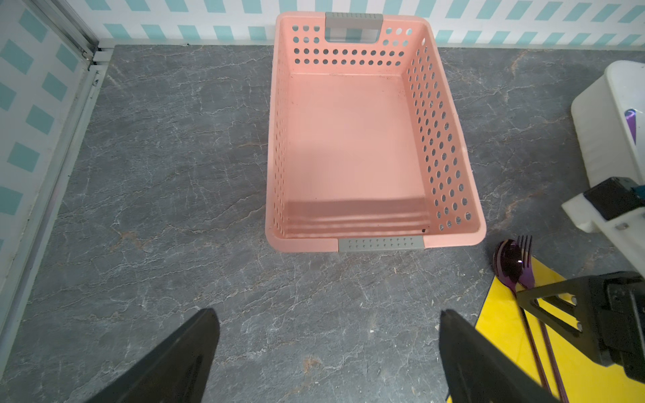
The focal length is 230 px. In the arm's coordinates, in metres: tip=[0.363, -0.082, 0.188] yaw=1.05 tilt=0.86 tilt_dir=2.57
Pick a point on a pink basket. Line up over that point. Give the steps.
Pink basket: pixel (370, 182)
Where the gripper would land: (314, 306)
Error right in the image ≈ 0.075 m
Error up in the image ≈ 0.146 m
Image right, in the arm's axes = (cos(yaw), sin(yaw)) = (cos(1.05), sin(1.05)) = (0.498, 0.867)
Image up, in the arm's axes = (-sin(yaw), cos(yaw)) = (-0.867, 0.498)
Move = error right × image right + error up × image up = 0.075 × (0.498, 0.867) + 0.146 × (-0.867, 0.498) = (-0.089, 0.138) m
Target = tip + move = (0.363, -0.082) + (-0.089, 0.138) = (0.274, 0.056) m
Length of the move = √((-0.089)² + 0.138²) = 0.164 m
Lined up already (within 0.02 m)? 0.164 ≥ 0.02, so no
